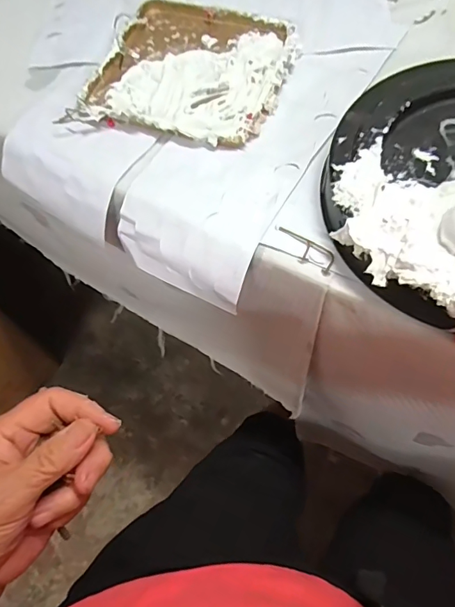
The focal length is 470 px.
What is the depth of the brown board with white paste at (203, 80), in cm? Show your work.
Opposite edges: (108, 54), (280, 93)
Real size: about 19.1 cm
Apparent size = sqrt((280 - 108)^2 + (93 - 54)^2) = 176 px
Depth = focal length * real size / apparent size = 470 * 19.1 / 176 = 51.0 cm
